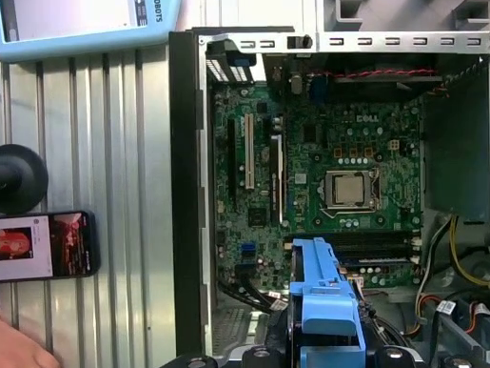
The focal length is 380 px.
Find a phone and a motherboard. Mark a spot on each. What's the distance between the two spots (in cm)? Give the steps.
Phone: pixel (45, 245), depth ≈ 44.0 cm
Motherboard: pixel (307, 169), depth ≈ 44.7 cm
Gap in the image plane ≈ 32.4 cm
Depth gap = 44.7 - 44.0 = 0.7 cm
Total distance = √(gap in the image plane² + depth gap²) = √(32.4² + 0.7²) = 32.4 cm
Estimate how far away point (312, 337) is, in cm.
12.6
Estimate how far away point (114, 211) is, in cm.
45.6
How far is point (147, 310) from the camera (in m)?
0.458
